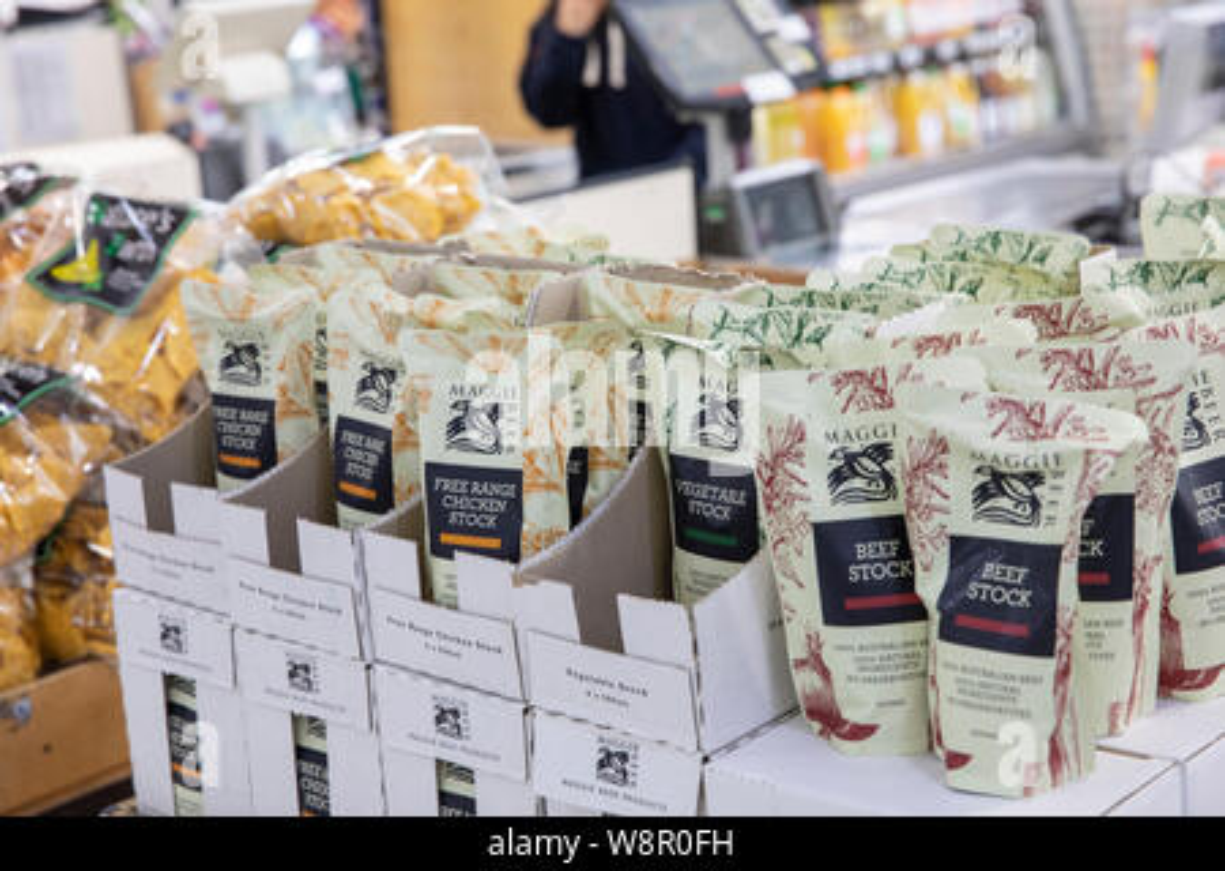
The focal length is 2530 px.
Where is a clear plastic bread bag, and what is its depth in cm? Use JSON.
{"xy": [377, 191], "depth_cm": 268.5}
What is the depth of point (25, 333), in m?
2.597
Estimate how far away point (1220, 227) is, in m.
2.118
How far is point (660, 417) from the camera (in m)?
1.992
